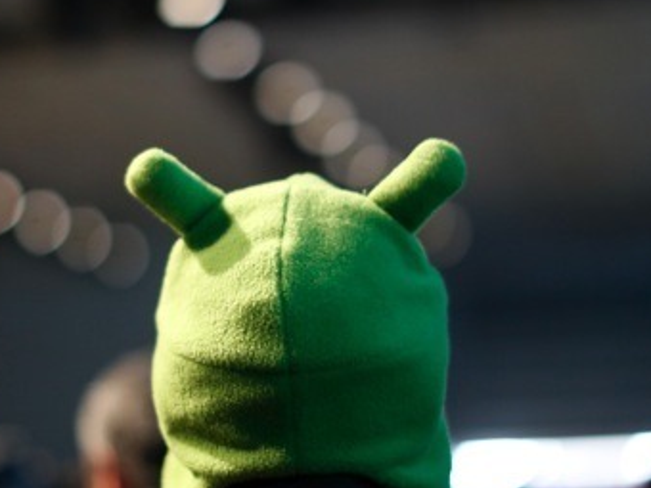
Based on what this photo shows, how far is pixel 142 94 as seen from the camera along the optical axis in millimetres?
12857

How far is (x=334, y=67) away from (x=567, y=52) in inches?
70.0

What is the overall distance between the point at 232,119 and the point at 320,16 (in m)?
2.96

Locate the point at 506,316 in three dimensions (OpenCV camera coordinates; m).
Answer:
(2.86, 1.15, 25.16)

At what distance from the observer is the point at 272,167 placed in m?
14.8

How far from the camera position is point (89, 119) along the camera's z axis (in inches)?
534

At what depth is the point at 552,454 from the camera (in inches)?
1007

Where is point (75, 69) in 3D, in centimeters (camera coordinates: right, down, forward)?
(-193, -135, 1213)

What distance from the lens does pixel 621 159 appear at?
15643 millimetres

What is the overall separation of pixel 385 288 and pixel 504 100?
11977 mm

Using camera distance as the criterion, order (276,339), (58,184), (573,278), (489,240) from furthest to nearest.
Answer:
(573,278) → (489,240) → (58,184) → (276,339)

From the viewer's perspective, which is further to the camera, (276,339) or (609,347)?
(609,347)

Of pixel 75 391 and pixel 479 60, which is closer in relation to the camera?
pixel 479 60

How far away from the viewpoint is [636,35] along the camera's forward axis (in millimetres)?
11635

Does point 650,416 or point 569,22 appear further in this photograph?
point 650,416

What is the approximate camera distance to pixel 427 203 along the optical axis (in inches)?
60.1

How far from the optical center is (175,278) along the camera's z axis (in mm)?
1527

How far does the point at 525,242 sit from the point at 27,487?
12.8 m

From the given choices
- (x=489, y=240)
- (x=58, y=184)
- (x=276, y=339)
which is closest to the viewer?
(x=276, y=339)

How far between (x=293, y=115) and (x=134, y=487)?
413 inches

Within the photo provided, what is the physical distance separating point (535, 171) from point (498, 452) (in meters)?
10.7

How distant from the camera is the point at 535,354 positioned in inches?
1003

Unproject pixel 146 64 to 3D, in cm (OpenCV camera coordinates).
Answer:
(-137, -138, 1201)
